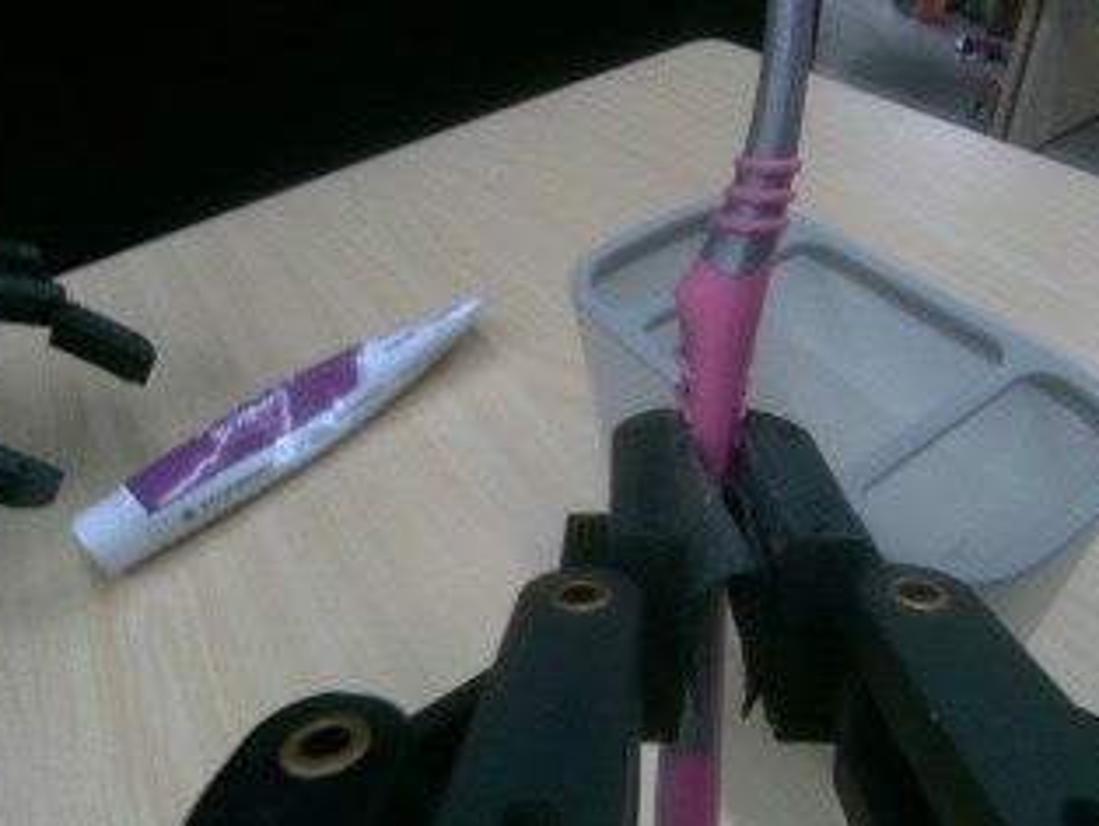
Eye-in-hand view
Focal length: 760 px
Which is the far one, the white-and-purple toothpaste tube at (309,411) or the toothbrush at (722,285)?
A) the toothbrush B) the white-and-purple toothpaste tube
B
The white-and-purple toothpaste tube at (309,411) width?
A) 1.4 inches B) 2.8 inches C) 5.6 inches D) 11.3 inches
A
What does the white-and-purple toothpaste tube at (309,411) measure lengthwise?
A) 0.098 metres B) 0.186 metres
B
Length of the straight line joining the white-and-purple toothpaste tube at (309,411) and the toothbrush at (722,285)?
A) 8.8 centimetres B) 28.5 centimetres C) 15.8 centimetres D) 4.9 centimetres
B
